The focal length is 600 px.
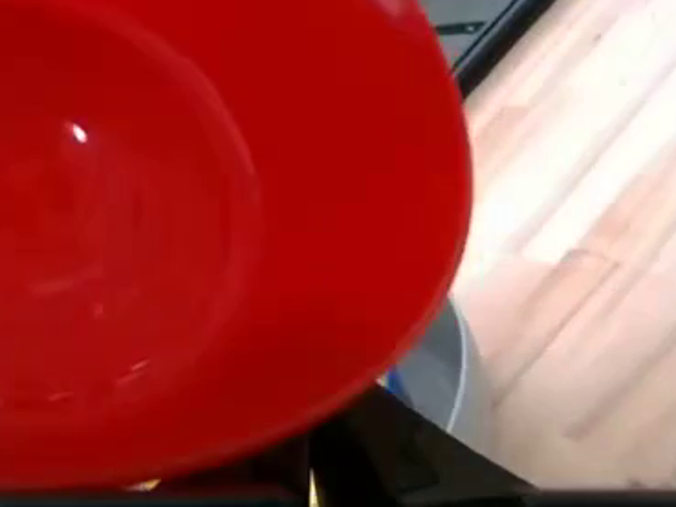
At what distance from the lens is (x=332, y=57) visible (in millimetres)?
107

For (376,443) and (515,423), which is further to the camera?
(515,423)

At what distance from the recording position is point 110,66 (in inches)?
4.24

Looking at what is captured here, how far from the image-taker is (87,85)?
10.6cm

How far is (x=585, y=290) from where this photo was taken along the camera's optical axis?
290 millimetres

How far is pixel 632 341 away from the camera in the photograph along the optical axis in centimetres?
26.0

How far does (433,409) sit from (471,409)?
0.098 ft

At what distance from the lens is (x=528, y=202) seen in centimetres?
35.0

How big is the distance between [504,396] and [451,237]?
0.205m

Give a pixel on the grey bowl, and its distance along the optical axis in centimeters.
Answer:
(433,370), 27.1 centimeters

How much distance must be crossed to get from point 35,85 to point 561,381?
0.772 feet

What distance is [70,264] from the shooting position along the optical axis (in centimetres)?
9.9

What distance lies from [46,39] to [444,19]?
113.83 inches

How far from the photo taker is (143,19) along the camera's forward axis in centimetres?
10.9

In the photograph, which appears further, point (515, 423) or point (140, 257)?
point (515, 423)

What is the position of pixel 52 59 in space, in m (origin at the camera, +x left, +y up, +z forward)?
(0.052, 0.036, 0.104)

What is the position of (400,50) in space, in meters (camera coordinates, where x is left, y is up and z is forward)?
(-0.010, 0.033, 0.101)

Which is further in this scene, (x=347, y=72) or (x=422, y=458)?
(x=347, y=72)
